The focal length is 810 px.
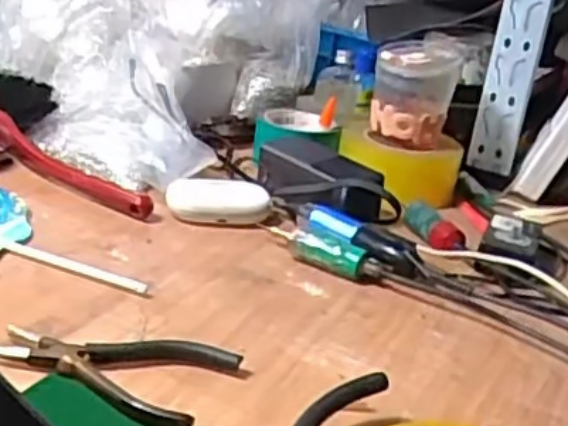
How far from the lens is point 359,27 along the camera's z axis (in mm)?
999

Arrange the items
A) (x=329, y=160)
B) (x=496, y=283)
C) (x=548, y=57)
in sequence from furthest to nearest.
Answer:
1. (x=548, y=57)
2. (x=329, y=160)
3. (x=496, y=283)

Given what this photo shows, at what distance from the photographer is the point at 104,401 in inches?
17.84

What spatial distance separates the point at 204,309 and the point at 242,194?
0.163 meters

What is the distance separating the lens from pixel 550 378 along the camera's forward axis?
0.564 meters

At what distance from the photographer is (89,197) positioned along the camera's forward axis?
2.312 ft

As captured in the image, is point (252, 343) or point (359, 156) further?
point (359, 156)

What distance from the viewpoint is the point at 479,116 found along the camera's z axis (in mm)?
879

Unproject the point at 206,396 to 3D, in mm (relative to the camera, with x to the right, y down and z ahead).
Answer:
(-47, 110, 482)

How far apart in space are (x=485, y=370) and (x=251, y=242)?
22.0 cm

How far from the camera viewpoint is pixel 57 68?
0.846 m

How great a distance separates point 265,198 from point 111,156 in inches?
6.35

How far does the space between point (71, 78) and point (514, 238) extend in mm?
466

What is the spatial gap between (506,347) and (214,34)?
0.499m

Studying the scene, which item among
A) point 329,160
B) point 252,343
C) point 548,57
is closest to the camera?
point 252,343

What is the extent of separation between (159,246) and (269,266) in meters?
0.092

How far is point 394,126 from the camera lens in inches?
31.53

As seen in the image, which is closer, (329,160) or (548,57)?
(329,160)

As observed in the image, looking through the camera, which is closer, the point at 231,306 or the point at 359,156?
the point at 231,306

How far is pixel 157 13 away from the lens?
34.26 inches

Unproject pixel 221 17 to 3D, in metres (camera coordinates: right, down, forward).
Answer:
(-0.072, -0.223, 0.912)

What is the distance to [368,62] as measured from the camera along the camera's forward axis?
91.4 cm

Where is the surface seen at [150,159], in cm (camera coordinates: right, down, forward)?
(-11.9, -4.8, 70.6)
